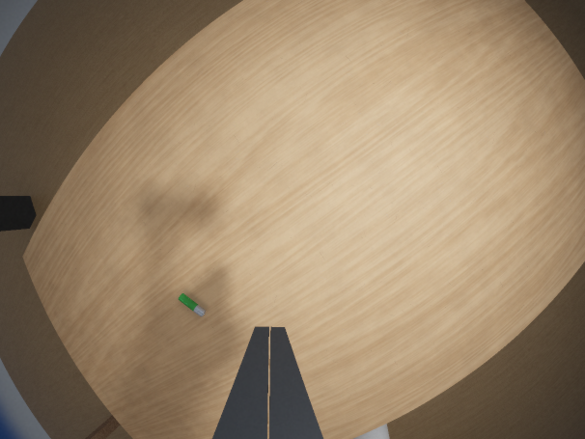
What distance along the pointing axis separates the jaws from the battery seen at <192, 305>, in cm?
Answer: about 23.6 cm
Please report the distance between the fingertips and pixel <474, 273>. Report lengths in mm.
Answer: about 376 mm
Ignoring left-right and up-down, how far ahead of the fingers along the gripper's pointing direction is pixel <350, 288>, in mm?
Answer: about 214 mm
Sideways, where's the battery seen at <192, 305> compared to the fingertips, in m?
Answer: left: 0.133 m
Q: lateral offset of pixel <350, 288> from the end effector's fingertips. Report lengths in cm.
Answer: right: 11.4 cm
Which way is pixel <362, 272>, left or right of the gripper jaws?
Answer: right
